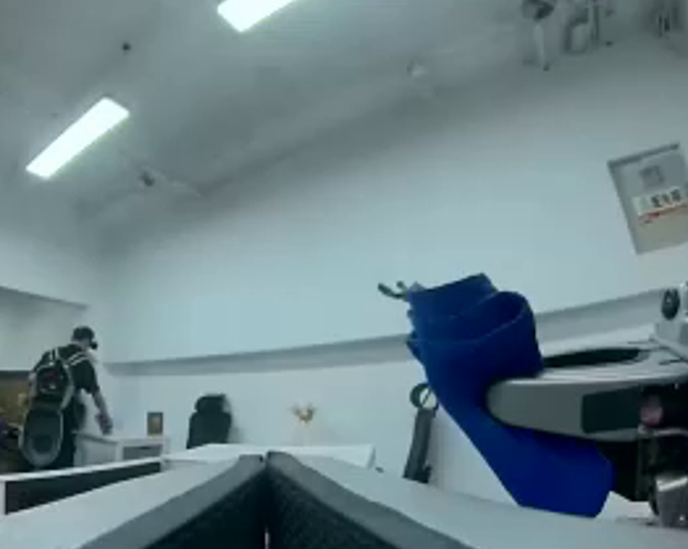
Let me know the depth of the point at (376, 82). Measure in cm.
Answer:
249.8
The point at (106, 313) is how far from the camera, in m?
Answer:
3.749
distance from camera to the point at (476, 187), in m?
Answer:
2.438
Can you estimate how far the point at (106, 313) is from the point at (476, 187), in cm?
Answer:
372.7
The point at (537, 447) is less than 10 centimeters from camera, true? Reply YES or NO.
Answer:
NO
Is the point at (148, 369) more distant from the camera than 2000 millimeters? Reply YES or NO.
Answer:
YES
